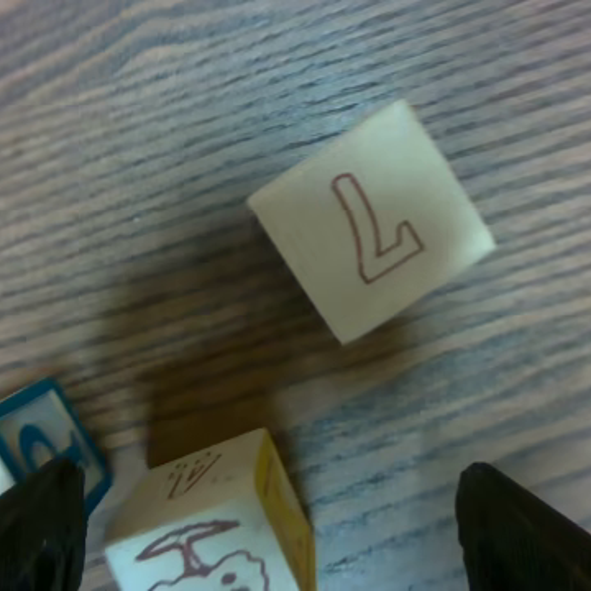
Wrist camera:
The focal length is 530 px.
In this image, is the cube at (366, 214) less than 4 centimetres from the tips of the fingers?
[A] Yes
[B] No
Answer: [B] No
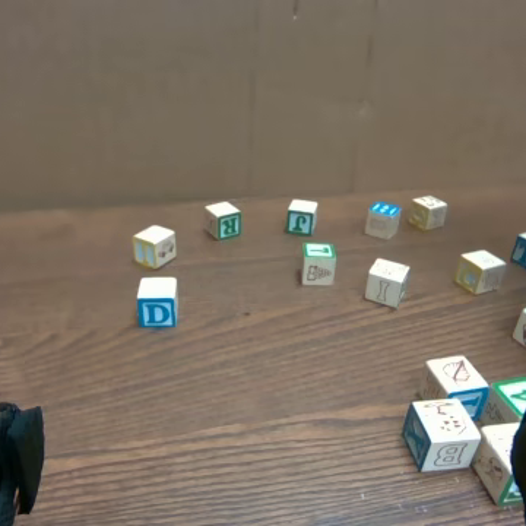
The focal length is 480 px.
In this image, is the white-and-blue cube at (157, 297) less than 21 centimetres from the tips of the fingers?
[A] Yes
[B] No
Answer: [B] No
